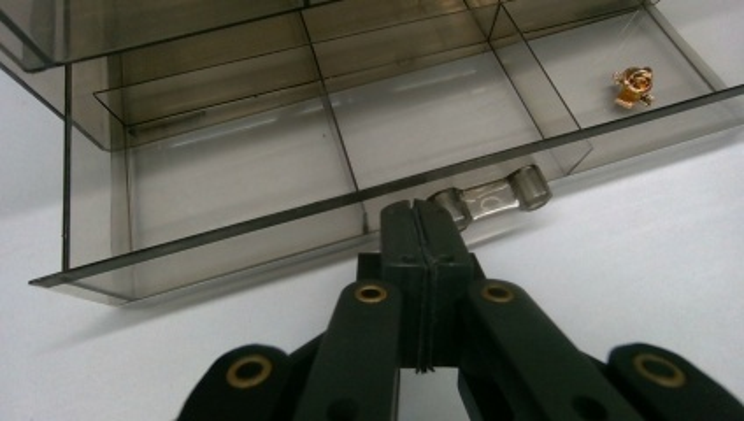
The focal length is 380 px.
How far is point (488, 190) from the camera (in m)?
0.10
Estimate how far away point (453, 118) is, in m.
0.14
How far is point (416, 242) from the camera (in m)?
0.08
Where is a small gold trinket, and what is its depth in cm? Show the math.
Position in the image: (634, 85)
Endpoints: (633, 67), (633, 106)
Apparent size = 106 − 67 = 39 px
Physical size ≈ 1.6 cm
Depth = focal length × physical size ÷ apparent size = 380 × 1.6 ÷ 39 = 15.6 cm
